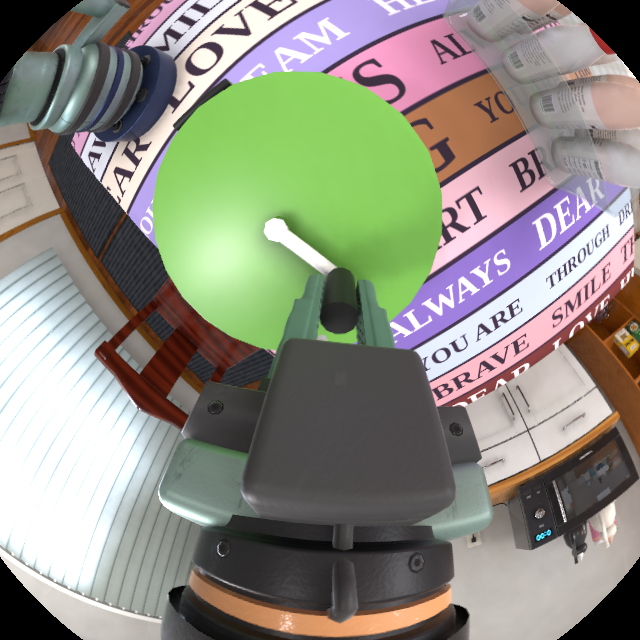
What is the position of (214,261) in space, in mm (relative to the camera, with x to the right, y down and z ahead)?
(-92, -51, 191)

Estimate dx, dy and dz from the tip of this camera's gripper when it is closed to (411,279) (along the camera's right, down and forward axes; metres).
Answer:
(0.061, -0.011, 0.019)

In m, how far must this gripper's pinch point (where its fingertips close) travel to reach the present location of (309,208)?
0.063

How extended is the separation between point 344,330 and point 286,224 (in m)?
0.086

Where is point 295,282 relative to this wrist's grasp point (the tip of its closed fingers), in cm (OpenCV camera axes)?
(-3.4, -0.9, 3.0)

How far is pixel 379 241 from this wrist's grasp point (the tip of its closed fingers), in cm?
4.9

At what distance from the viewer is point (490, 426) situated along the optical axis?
78.8 cm

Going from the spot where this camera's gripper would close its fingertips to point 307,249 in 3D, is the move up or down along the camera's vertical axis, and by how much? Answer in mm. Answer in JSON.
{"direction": "up", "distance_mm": 27}

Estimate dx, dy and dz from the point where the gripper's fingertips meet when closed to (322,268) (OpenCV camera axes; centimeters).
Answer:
(-1.2, -1.4, 0.3)

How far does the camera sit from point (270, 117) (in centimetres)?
12.4

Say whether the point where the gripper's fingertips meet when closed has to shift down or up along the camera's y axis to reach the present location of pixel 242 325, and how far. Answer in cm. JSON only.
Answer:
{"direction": "down", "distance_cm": 2.8}

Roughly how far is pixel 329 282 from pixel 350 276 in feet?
0.057

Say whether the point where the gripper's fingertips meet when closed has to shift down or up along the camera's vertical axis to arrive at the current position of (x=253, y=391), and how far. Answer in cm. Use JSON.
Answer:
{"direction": "down", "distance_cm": 4.3}

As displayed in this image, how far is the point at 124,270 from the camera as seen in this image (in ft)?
3.960

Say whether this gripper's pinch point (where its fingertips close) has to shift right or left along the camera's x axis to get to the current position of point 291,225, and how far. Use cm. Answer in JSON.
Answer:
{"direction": "left", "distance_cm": 3.5}

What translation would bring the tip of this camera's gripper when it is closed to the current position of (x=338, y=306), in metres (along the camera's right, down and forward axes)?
(-0.004, 0.015, -0.038)

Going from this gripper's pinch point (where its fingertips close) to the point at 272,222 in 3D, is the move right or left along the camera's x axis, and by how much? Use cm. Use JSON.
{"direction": "left", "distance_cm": 4.8}

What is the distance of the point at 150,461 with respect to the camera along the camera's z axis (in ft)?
3.447

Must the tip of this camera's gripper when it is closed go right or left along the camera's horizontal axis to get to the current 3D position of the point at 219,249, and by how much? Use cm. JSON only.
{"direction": "left", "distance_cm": 9.9}
